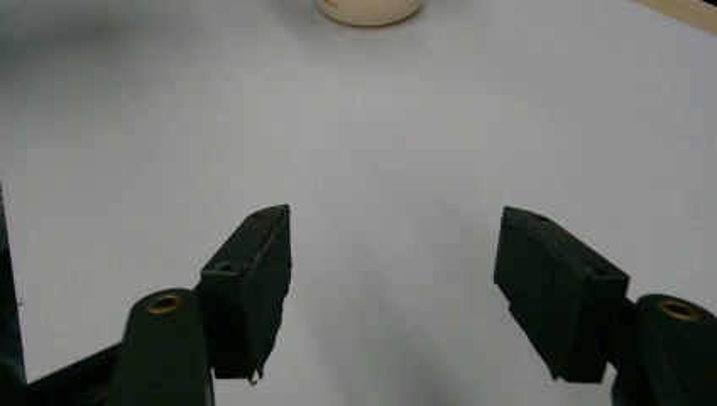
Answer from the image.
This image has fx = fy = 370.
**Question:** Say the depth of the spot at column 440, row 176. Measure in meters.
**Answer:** 0.214 m

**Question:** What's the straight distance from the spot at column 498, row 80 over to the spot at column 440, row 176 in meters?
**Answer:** 0.099 m

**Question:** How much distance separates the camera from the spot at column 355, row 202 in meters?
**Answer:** 0.207 m

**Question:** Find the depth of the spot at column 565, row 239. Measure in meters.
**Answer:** 0.081 m

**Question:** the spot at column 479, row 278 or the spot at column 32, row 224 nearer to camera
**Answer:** the spot at column 479, row 278

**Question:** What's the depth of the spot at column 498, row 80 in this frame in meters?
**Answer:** 0.259 m

